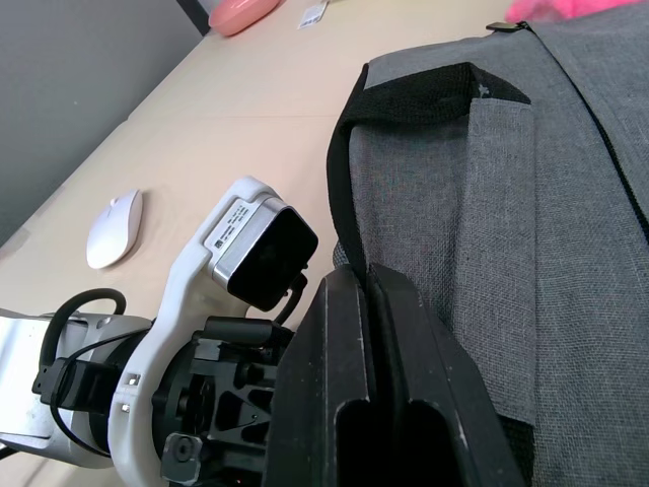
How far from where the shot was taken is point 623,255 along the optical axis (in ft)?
0.32

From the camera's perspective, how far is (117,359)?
0.502ft

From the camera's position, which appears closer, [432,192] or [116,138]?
[432,192]

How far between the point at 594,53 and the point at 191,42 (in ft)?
2.84

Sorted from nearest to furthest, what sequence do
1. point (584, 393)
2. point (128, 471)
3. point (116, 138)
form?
1. point (584, 393)
2. point (128, 471)
3. point (116, 138)

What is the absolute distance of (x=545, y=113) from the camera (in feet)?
0.45

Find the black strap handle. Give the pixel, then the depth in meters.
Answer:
[341, 175], 0.127 meters

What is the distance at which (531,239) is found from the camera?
9.9cm

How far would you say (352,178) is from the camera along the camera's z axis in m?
0.13

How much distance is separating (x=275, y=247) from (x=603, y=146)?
0.11 metres

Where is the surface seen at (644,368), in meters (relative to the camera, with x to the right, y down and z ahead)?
(0.067, 0.026, 0.081)

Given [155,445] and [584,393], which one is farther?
[155,445]

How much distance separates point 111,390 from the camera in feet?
0.47

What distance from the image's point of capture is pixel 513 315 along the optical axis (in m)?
0.09

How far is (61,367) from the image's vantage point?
0.14 m

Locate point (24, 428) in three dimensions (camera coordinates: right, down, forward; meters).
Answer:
(-0.117, 0.073, 0.153)

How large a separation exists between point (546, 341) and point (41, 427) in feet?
0.58
